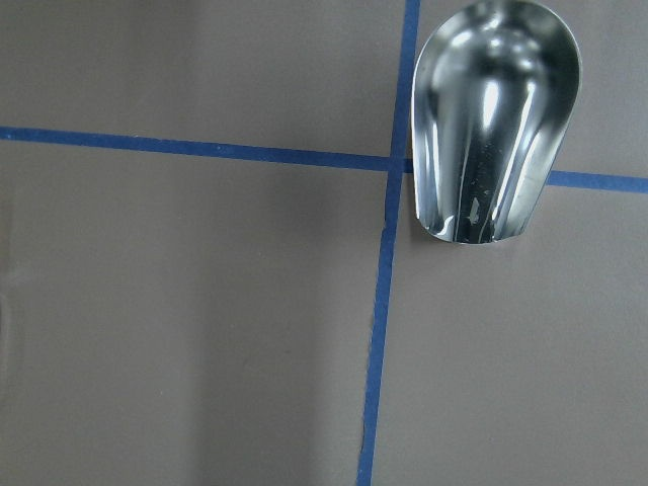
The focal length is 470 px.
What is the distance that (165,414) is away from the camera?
344 millimetres

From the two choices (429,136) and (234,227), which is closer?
(429,136)

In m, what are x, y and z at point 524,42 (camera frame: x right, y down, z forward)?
(0.121, -0.121, 0.283)

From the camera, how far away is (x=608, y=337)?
315mm

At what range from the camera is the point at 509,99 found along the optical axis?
11.46 inches

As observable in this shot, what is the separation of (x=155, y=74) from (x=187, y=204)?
9.7 cm

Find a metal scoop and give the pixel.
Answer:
(496,122)

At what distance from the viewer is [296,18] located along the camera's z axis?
1.085 feet

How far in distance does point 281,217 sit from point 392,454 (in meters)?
0.184

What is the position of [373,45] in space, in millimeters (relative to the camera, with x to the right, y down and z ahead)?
(33, -137, 326)

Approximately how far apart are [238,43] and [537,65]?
200mm

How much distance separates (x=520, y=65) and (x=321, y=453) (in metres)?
0.290

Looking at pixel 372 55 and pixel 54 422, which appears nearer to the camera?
pixel 372 55

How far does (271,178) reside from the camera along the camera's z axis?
334mm

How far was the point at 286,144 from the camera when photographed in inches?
13.10

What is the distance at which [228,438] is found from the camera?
340 millimetres

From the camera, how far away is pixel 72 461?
1.150 feet
